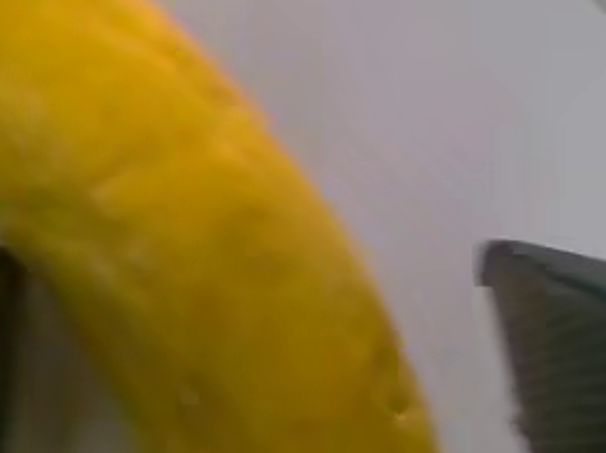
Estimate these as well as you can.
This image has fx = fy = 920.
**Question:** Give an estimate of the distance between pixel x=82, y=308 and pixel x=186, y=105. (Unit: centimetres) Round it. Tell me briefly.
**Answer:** Close to 2 cm.

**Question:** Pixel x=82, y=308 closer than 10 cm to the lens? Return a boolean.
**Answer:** True

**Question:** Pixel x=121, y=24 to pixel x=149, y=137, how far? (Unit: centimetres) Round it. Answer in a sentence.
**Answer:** They're about 1 cm apart.

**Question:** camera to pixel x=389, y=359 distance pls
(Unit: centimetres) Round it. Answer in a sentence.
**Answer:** The camera is 9 cm from pixel x=389, y=359.

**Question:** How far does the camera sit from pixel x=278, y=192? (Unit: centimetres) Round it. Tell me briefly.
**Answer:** Looks like 8 cm.

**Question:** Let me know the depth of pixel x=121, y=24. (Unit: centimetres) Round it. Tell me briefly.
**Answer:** About 8 cm.

